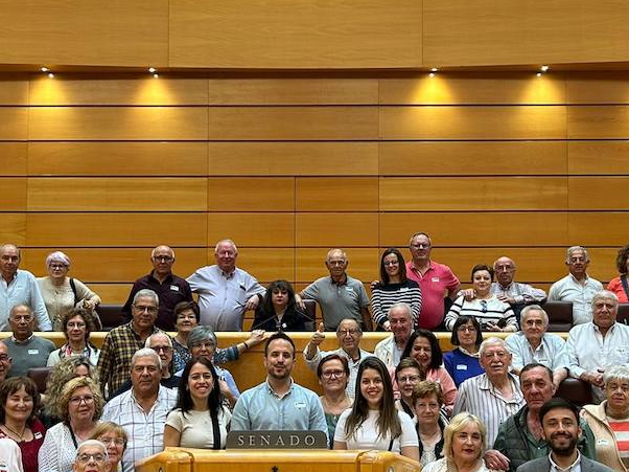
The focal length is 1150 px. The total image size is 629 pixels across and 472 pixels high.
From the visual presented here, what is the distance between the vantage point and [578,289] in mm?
7764

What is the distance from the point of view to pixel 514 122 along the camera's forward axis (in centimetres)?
1029

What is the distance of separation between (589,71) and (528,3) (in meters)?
0.83

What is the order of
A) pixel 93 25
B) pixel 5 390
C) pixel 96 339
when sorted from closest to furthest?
pixel 5 390 < pixel 96 339 < pixel 93 25

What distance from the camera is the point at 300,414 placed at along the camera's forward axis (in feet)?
16.4

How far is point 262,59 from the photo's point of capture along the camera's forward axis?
10.1 metres

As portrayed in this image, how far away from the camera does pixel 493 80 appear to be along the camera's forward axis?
10.3 meters

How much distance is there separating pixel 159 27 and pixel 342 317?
387cm

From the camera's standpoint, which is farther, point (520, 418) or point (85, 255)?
point (85, 255)

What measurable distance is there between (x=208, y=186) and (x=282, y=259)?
92cm

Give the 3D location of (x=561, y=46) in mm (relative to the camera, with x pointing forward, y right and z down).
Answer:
(9938, 2123, -1625)

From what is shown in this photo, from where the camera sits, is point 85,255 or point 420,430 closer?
point 420,430

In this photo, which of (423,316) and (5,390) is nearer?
(5,390)

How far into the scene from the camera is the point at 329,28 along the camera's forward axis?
10094 millimetres

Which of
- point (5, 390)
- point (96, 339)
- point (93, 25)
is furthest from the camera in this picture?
point (93, 25)

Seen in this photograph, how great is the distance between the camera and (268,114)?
33.7 feet

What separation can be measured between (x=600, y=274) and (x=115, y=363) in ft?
17.7

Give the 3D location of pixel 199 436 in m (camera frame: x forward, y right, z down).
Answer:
(4.93, -0.49, 0.86)

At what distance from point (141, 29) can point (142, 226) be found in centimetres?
172

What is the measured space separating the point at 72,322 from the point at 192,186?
13.7ft

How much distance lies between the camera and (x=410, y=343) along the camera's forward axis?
5.91 meters

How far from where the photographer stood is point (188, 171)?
1026 centimetres

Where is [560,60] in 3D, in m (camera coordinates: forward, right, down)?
(9.95, 2.12, -1.51)
